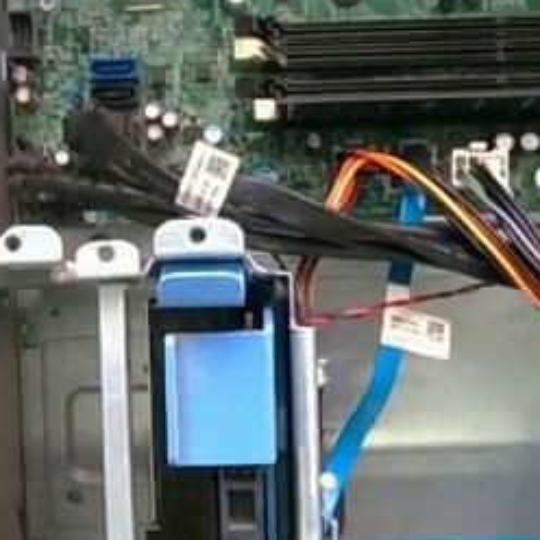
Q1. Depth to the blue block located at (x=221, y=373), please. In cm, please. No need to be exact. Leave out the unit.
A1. 17

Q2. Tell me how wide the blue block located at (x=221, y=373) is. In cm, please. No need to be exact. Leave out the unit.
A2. 2

